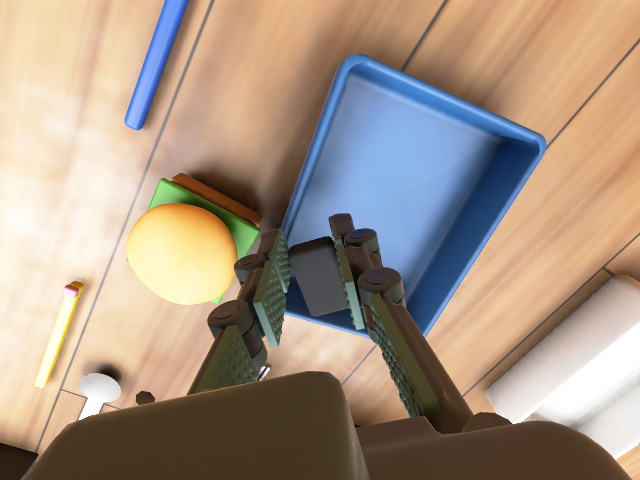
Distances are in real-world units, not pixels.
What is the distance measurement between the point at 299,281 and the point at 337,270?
0.077 feet

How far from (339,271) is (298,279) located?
25mm

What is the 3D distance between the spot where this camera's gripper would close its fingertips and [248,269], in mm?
38

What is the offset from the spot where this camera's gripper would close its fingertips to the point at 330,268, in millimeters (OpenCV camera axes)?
(11, 8, 11)

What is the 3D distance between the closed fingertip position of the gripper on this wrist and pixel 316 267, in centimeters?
1.4

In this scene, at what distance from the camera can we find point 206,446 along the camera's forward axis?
0.089ft

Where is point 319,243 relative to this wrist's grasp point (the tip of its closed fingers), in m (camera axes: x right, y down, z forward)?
(0.005, -0.007, 0.008)

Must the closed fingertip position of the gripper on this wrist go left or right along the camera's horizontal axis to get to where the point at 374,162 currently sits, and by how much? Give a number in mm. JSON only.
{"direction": "right", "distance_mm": 44}

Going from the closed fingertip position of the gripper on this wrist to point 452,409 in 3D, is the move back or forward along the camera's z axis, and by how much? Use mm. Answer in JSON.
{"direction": "back", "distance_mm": 102}

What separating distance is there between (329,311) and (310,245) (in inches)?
1.78

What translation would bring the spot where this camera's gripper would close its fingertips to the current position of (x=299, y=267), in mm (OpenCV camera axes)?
(-7, 7, 11)

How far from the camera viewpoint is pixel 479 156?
0.739 ft

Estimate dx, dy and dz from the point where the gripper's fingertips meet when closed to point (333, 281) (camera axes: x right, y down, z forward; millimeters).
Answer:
(13, 16, 15)

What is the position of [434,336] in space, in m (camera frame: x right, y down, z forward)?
(0.108, 0.091, 0.297)

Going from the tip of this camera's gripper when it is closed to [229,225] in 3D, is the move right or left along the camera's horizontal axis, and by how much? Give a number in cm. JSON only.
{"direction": "left", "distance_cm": 5.5}

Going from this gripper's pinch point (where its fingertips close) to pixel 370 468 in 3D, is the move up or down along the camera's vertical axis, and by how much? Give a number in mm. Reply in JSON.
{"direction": "down", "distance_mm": 22}

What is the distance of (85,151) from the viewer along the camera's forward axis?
8.64 inches

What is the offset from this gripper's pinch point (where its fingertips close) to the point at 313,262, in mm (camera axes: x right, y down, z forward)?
(2, 4, 10)

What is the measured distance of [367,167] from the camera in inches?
8.90

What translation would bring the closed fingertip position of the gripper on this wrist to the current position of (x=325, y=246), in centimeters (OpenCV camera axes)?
(0.8, -0.5, 0.6)
